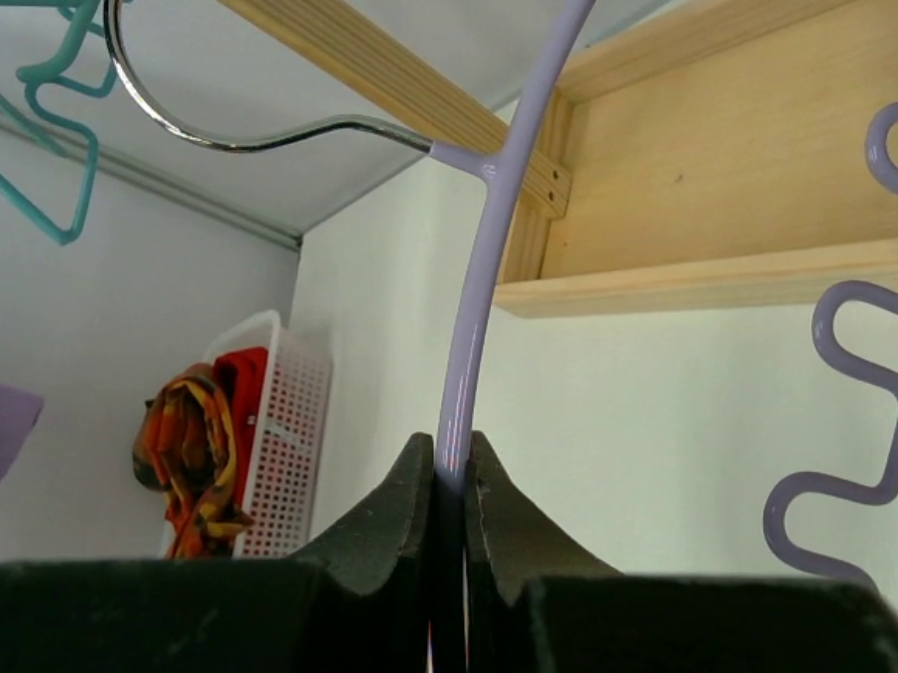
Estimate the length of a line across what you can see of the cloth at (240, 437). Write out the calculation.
Real span ≈ 17.8 cm
Opposite edges: (240, 350), (240, 505)
Apparent span = 505 − 350 = 155 px
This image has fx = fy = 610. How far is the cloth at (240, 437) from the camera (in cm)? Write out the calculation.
Distance = focal length × real span / apparent span = 610 × 17.8 / 155 = 70.1 cm
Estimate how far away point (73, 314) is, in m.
0.834
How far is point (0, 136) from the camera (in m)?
0.801
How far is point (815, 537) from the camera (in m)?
0.349
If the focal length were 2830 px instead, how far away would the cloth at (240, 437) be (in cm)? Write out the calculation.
Distance = focal length × real span / apparent span = 2830 × 17.8 / 155 = 325.0 cm
